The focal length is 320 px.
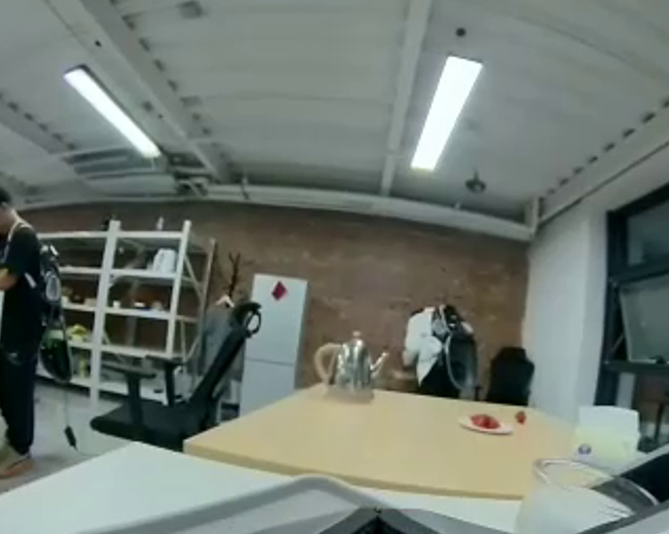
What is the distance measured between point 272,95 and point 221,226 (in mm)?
1774

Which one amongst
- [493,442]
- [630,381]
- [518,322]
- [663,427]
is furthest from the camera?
[518,322]

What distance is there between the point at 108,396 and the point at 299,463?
3.954 m

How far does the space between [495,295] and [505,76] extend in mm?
2402

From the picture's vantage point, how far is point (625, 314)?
2.220m

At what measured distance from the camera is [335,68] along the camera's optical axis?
7.435 ft

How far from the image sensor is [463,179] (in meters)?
3.378

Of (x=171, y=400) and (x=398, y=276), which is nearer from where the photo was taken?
(x=171, y=400)

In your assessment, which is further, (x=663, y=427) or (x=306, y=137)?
(x=306, y=137)

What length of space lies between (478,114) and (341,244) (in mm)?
1989

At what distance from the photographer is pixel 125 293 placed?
353.3 centimetres

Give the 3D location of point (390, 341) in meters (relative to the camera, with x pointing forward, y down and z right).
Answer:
(3.477, 0.831, 0.628)

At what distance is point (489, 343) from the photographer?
3383 millimetres

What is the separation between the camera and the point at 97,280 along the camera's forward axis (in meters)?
3.668

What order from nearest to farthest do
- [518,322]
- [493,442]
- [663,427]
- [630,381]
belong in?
[493,442] < [663,427] < [630,381] < [518,322]

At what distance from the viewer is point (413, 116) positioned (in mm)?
2630

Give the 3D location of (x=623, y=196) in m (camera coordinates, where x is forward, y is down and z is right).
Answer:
(2.312, -0.818, 2.578)

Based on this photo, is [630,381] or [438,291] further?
[438,291]

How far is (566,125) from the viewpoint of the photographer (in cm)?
216.8

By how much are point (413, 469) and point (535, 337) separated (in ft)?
11.190

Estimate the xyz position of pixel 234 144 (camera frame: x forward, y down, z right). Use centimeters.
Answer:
(337.7, -131.6, -104.5)

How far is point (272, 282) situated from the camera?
3.073m

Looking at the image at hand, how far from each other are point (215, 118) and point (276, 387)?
2605 mm
